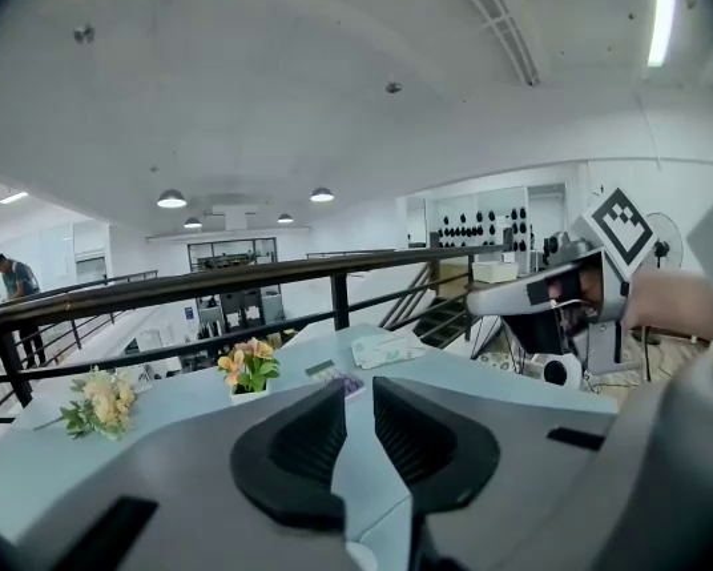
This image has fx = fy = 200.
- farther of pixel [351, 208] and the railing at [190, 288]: Pixel [351, 208]
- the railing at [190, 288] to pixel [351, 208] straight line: 17 feet
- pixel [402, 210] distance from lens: 14 feet
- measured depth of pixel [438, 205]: 16 feet
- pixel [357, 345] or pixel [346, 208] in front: Pixel [357, 345]
